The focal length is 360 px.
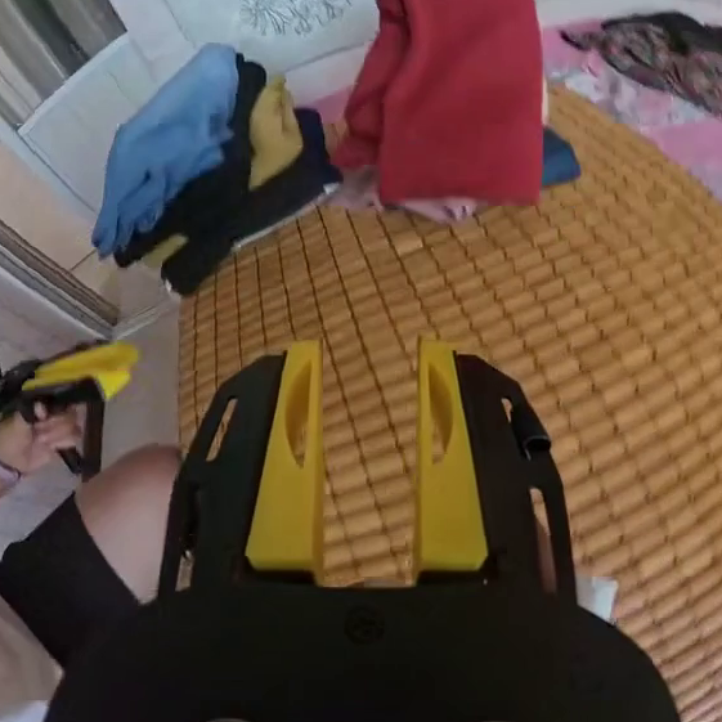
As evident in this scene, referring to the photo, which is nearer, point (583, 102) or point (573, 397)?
point (573, 397)

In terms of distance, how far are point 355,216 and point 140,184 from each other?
313 mm

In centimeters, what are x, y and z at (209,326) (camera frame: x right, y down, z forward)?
(-22.8, -5.0, 51.2)

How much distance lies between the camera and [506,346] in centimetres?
35.6

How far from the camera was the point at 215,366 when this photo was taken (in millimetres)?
472

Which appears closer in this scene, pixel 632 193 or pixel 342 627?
pixel 342 627

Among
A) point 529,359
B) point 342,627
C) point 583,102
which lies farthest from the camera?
point 583,102

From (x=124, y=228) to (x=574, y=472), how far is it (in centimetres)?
63.3

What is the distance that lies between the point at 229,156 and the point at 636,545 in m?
0.593

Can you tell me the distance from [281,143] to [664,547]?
0.604m

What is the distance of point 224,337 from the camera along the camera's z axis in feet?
1.603

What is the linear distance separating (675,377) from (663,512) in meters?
0.134

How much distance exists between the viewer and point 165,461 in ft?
1.337

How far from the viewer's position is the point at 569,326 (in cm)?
34.1

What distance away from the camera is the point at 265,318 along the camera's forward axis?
1.567 feet

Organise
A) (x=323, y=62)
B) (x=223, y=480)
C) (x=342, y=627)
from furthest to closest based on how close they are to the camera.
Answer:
1. (x=323, y=62)
2. (x=223, y=480)
3. (x=342, y=627)

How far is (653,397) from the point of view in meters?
0.284

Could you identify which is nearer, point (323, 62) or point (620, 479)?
point (620, 479)

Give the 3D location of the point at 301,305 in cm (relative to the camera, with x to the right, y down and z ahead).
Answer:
(-7.8, -7.2, 46.5)

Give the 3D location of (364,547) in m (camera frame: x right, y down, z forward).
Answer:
(0.003, 0.175, 0.315)

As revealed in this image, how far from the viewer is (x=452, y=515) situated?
0.067 metres

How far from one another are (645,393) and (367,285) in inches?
13.36

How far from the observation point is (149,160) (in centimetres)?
38.4
